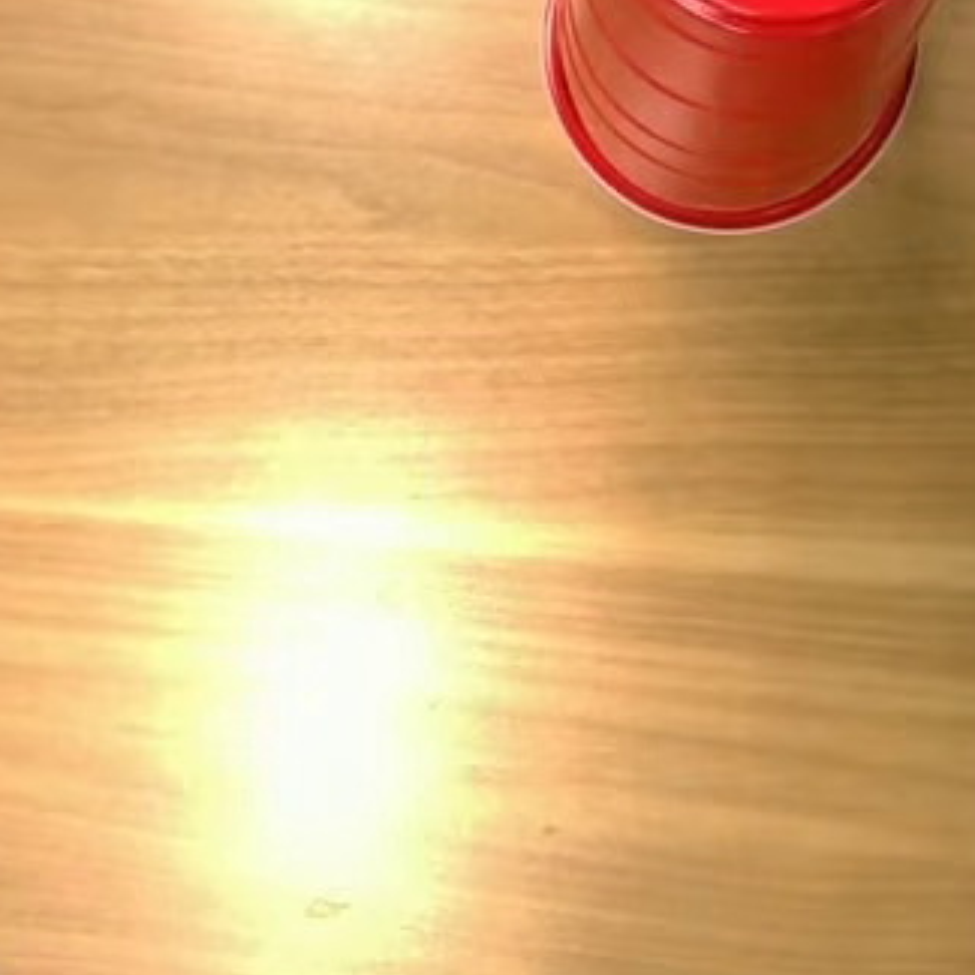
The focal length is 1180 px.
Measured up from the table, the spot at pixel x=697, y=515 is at 0.000 m.
